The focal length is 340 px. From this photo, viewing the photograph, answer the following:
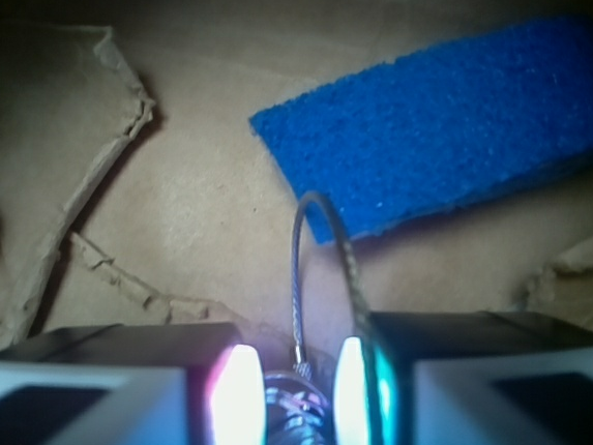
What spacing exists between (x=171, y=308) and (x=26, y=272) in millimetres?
38

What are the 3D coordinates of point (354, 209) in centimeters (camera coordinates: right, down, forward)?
(1.0, -0.2, 5.8)

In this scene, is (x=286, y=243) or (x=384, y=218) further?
(x=286, y=243)

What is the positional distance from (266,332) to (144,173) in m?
0.050

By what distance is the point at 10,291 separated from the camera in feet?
0.262

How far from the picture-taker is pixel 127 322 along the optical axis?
0.079 metres

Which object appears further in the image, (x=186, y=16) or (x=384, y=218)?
(x=186, y=16)

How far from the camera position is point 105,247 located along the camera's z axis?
0.270 ft

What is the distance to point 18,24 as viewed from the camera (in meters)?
0.100

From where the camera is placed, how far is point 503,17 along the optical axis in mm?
71

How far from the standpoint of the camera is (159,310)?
78 millimetres

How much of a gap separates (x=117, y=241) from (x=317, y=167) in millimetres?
55

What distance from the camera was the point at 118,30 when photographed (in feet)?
0.308

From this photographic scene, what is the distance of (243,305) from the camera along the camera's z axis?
0.077 metres

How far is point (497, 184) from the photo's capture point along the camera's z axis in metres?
0.056

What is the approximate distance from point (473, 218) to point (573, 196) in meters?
0.023

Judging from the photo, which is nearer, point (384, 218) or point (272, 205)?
point (384, 218)

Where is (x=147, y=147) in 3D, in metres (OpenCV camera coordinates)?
(-0.039, -0.020, 0.087)

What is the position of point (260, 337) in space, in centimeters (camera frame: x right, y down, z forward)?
(-0.8, 2.6, 7.5)

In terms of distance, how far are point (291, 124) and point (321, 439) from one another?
0.059 m

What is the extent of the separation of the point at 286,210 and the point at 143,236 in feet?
0.118
